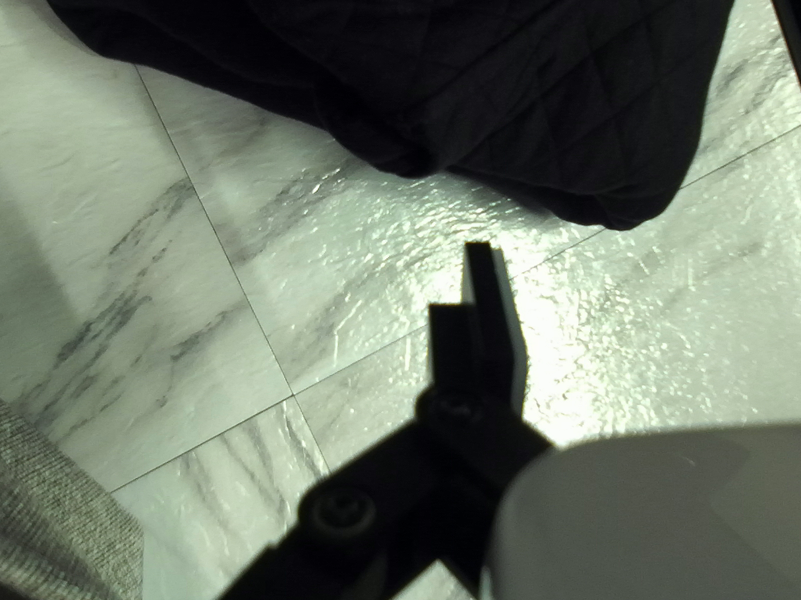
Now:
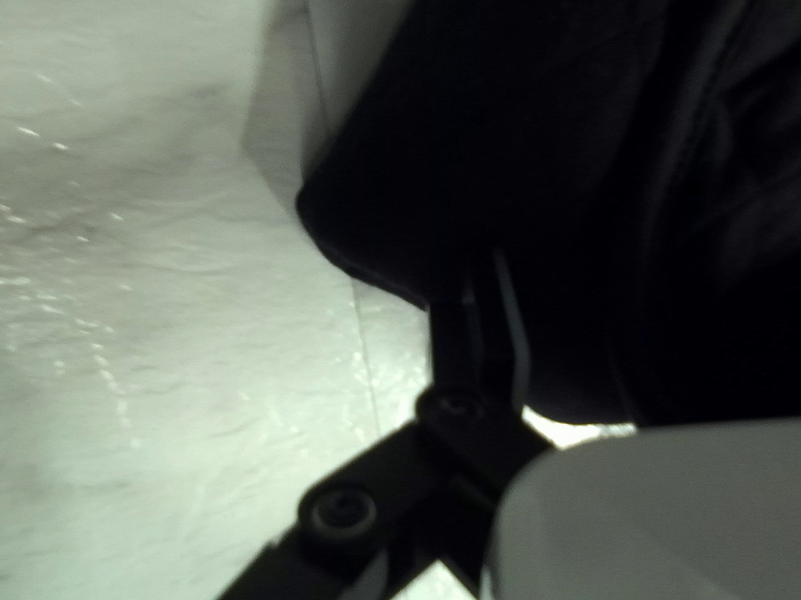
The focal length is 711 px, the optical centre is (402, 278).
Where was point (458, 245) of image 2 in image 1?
out of view
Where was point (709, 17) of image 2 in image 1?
out of view
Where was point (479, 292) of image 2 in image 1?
on the gripper
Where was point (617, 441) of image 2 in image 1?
on the gripper
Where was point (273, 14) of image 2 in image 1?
out of view
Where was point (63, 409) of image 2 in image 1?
out of view
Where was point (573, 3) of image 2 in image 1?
out of view
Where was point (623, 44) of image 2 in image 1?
out of view
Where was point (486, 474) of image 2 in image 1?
on the gripper
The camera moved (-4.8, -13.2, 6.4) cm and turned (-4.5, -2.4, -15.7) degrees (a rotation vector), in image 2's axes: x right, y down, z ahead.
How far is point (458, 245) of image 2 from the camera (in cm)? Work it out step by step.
Match in image 1: out of view, so can't triangulate
Depth ≈ 17.5 cm
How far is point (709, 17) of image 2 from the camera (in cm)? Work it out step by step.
Match in image 1: out of view, so can't triangulate
Depth ≈ 16.7 cm
